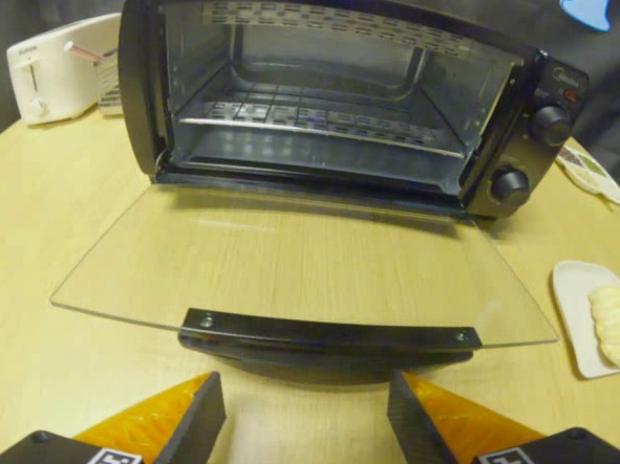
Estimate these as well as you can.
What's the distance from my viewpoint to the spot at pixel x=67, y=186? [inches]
roughly 11.1 in
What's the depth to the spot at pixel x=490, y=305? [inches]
roughly 10.0 in
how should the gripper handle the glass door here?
Grip the black handle and swing the door gently on its hinge without pressing down on the glass.
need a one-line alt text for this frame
A two-fingered gripper with orange pads faces a black toaster oven with its glass door open on a light wood table.
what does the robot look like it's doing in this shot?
It seems to be opening or closing the toaster oven door, with the gripper right by the handle.
